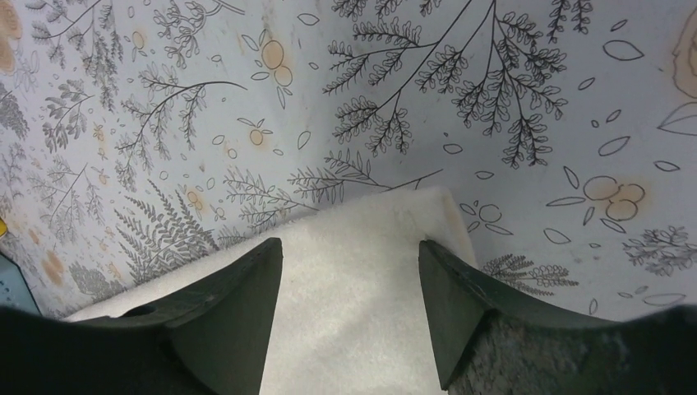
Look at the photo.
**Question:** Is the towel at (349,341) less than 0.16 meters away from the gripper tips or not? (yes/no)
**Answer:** yes

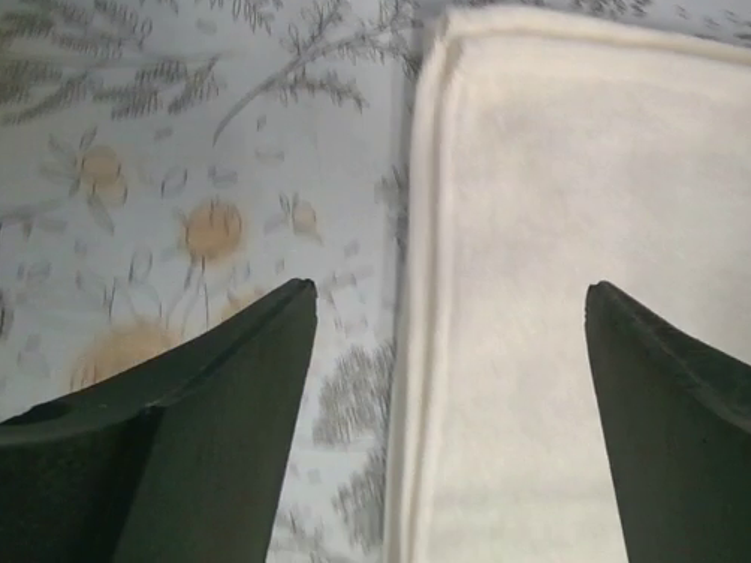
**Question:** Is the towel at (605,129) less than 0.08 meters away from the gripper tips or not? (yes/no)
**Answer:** no

